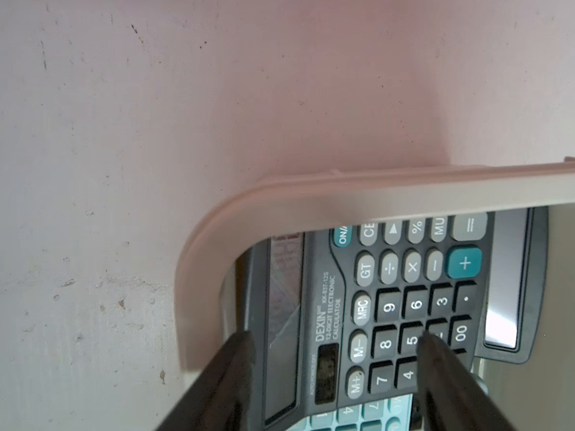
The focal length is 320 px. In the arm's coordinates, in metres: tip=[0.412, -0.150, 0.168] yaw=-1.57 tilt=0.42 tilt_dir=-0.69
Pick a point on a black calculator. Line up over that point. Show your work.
Black calculator: pixel (348, 290)
Going straight down, the gripper lands at: (296, 257)
Gap right in the picture ≈ 0.029 m
Gap up in the picture ≈ -0.023 m
Picture right, in the arm's axes = (cos(yaw), sin(yaw)) = (cos(-1.57), sin(-1.57)) = (0.001, -1.000)
Picture up, in the arm's axes = (-sin(yaw), cos(yaw)) = (1.000, 0.001)
Move = gap right × picture right + gap up × picture up = 0.029 × (0.001, -1.000) + (-0.023) × (1.000, 0.001) = (-0.023, -0.029) m
New position = tip + move = (0.412, -0.150) + (-0.023, -0.029) = (0.389, -0.179) m
Distance to move = √((-0.023)² + (-0.029)²) = 0.037 m
Lined up already (within 0.02 m)? 0.037 ≥ 0.02, so no
